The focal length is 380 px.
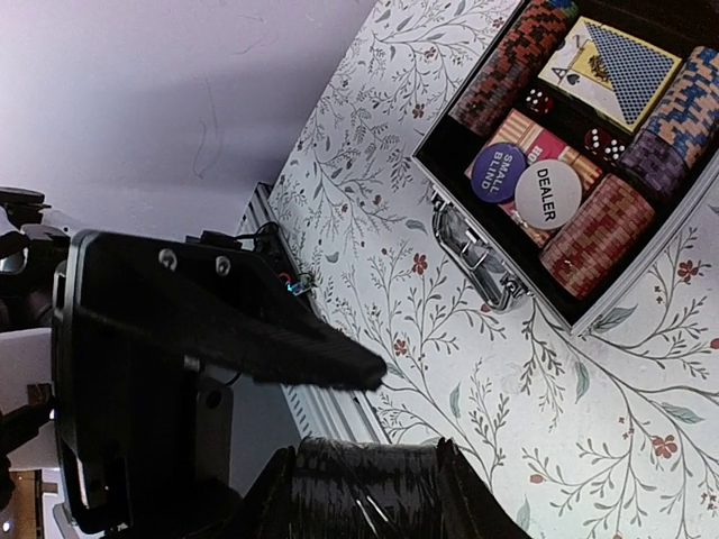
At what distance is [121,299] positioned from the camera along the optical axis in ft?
0.275

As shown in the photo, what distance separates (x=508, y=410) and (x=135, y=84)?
635 mm

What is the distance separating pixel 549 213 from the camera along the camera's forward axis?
219 millimetres

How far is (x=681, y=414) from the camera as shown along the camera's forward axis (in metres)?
0.155

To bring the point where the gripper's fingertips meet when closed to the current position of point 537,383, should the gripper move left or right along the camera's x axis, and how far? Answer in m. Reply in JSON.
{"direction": "right", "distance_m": 0.119}

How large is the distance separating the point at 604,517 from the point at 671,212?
0.620ft

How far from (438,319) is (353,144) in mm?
255

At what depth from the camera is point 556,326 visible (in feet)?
0.763

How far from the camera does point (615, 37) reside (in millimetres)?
190

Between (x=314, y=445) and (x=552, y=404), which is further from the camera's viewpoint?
(x=552, y=404)

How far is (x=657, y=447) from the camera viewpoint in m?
0.161

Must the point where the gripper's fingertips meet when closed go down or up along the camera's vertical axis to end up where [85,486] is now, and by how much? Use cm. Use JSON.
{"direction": "down", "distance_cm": 2.6}

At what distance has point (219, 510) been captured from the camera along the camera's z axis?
123 millimetres

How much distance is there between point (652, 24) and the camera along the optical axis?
15.9 centimetres

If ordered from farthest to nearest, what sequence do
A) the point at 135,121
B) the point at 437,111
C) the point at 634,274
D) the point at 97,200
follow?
the point at 97,200 → the point at 135,121 → the point at 437,111 → the point at 634,274

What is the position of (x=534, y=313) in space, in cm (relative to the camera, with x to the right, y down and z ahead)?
(12.1, 3.3, 24.8)

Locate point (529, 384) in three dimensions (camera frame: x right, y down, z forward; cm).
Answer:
(11.7, 8.1, 23.9)

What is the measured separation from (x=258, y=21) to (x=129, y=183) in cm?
34.7

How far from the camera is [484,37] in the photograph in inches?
12.44

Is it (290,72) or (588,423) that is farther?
(290,72)

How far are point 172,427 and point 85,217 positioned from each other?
0.643 meters

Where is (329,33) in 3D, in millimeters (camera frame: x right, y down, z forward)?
(-52, -384, 548)

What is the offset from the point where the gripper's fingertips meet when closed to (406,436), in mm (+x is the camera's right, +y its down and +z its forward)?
(38, 97, 222)

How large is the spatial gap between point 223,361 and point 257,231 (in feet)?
1.831

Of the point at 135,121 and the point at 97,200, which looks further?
the point at 97,200

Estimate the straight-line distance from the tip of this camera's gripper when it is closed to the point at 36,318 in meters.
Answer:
0.157

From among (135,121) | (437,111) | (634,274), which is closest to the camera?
(634,274)
